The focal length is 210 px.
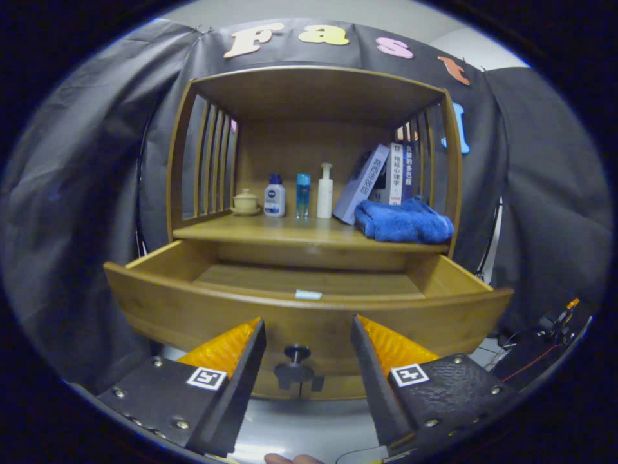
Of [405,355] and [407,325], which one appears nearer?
[405,355]

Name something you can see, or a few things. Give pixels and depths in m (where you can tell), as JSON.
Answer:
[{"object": "cream lidded cup", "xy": [245, 202], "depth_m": 0.572}, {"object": "black knob", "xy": [295, 353]}, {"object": "clear blue bottle", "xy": [303, 194]}, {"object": "dark blue cap", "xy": [275, 179], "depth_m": 0.577}, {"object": "countertop", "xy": [279, 230]}, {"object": "deep blue towel", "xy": [403, 220], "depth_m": 0.330}]

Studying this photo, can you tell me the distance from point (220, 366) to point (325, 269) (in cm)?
41.9

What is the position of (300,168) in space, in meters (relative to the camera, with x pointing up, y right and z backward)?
(0.233, -0.026, -0.648)

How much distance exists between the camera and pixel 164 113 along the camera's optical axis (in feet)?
1.792

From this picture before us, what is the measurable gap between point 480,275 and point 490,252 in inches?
6.89

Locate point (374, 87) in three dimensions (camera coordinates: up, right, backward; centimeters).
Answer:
(37.9, 14.7, -35.0)

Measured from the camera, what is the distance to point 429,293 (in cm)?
33.7

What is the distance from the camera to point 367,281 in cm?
42.4

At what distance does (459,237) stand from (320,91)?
832mm

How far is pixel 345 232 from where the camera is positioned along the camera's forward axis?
0.417 m

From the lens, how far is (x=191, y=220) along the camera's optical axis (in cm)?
41.5

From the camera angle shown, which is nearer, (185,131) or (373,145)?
(185,131)

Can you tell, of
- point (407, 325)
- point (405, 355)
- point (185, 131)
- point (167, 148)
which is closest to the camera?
point (405, 355)

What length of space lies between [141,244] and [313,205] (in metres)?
0.659

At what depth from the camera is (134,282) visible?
0.538 feet

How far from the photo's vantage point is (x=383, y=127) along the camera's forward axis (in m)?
0.602

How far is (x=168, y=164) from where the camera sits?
31.3 cm
